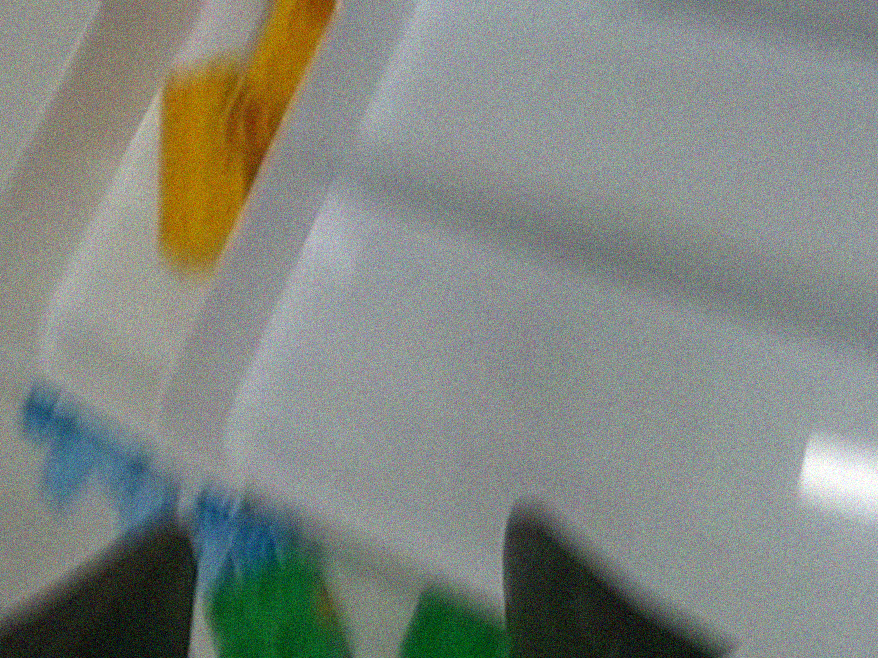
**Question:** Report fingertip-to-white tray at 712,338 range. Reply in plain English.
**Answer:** 6.2in from the fingertips.

